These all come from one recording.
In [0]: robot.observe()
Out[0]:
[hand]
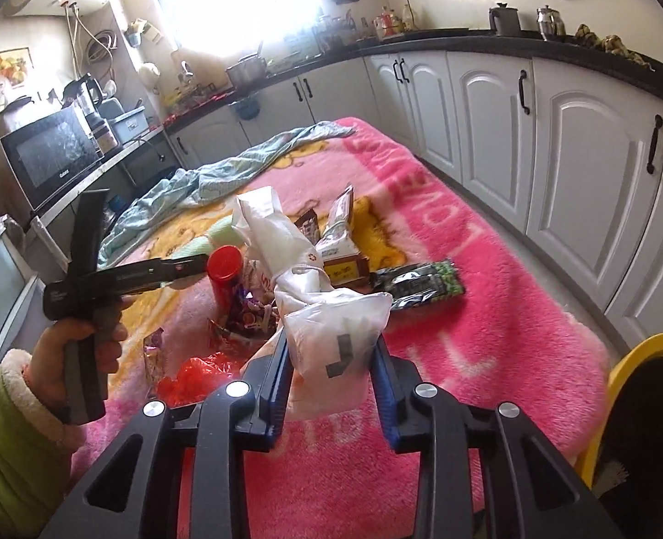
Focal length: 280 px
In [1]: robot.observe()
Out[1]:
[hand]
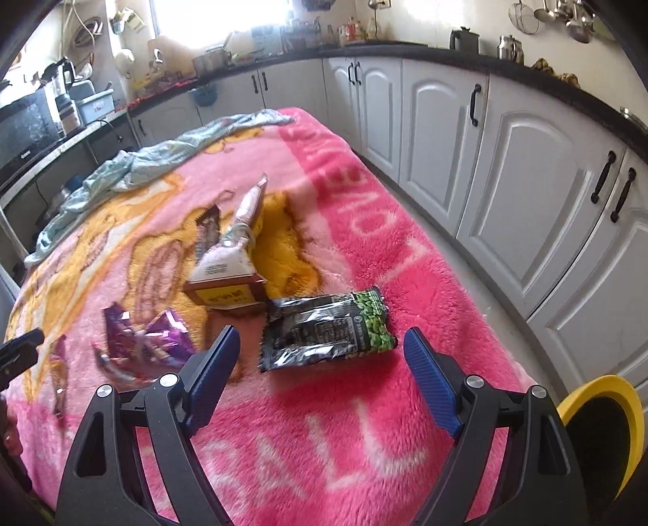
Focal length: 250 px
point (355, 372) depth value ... 5.1 inches
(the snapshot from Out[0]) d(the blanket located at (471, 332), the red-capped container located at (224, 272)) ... 7.6 inches
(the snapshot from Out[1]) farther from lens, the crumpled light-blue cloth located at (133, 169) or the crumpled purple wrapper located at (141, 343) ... the crumpled light-blue cloth
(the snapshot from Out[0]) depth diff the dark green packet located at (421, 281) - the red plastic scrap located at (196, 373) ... 2.5 inches
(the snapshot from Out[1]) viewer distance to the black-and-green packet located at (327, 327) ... 5.4 inches
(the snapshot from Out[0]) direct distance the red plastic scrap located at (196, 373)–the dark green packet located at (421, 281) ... 7.1 inches
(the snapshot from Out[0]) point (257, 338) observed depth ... 8.8 inches
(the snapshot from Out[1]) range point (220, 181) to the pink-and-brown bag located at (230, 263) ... 8.1 inches
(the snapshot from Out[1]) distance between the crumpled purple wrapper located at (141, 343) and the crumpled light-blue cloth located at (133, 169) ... 17.0 inches
